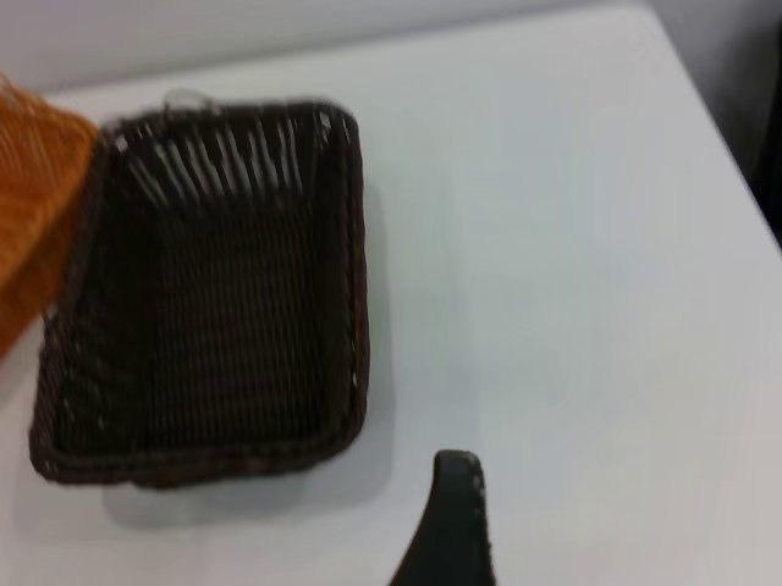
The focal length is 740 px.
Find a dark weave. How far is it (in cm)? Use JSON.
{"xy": [204, 354], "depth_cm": 53.4}
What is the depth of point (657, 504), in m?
0.453
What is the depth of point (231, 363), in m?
0.529
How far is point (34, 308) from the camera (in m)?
0.566
